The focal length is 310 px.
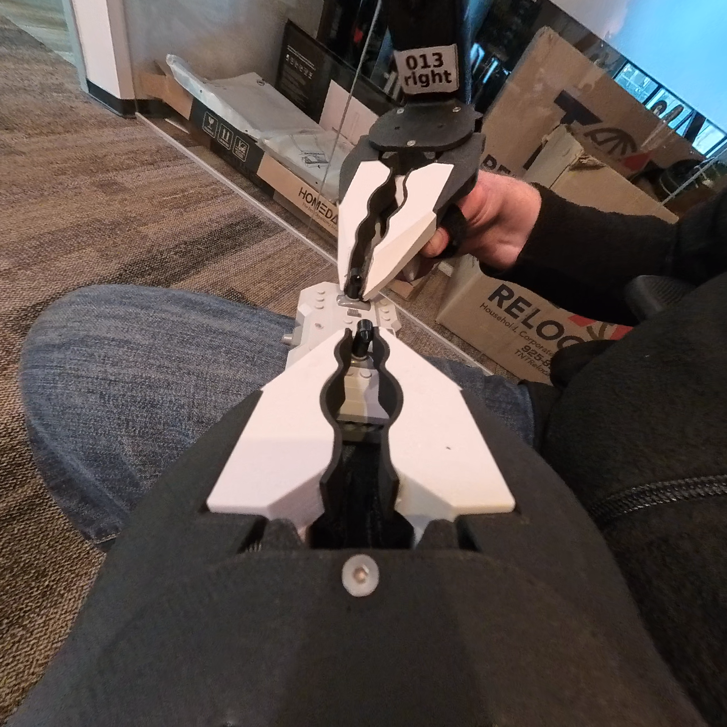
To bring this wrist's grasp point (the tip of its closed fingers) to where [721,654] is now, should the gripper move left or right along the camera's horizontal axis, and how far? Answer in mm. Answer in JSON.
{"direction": "right", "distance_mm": 92}

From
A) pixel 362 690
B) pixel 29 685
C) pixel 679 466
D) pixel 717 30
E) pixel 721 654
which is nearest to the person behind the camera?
pixel 362 690

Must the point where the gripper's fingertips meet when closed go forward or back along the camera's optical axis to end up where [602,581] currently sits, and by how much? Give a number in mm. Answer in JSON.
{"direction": "back", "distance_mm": 100}

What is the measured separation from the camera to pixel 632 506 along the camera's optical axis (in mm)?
107

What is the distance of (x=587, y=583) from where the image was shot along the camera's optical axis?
0.052 meters

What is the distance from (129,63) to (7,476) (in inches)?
62.06

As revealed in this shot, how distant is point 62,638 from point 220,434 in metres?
0.767

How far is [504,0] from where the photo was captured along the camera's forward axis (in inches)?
98.72

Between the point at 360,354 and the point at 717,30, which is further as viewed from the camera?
the point at 717,30

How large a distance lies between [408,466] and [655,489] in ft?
0.323

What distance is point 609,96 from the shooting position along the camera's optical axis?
1262 millimetres

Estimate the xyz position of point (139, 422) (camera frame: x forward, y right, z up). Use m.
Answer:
(0.147, -0.108, -0.028)

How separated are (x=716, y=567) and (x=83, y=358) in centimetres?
25.4

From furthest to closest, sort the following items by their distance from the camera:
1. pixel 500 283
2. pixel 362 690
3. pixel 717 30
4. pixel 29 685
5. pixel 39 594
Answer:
pixel 717 30, pixel 500 283, pixel 39 594, pixel 29 685, pixel 362 690

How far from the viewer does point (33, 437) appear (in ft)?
0.559

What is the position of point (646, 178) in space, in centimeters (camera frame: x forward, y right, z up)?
(133.7, 123.9, 81.3)

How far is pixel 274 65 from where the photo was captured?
1718 millimetres

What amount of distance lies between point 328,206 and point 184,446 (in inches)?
52.44

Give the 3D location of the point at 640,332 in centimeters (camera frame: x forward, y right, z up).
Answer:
(17.9, 16.3, 1.8)

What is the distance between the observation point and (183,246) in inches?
42.26

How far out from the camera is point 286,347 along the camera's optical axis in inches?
7.22

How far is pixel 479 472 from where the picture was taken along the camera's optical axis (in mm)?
69

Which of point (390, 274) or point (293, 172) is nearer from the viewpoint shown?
point (390, 274)

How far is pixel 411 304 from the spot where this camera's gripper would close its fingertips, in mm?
1329

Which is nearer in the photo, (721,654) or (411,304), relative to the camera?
(721,654)

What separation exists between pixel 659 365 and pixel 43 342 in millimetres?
306

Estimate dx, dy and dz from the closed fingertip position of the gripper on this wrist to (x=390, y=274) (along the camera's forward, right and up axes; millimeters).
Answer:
(27, 16, 37)
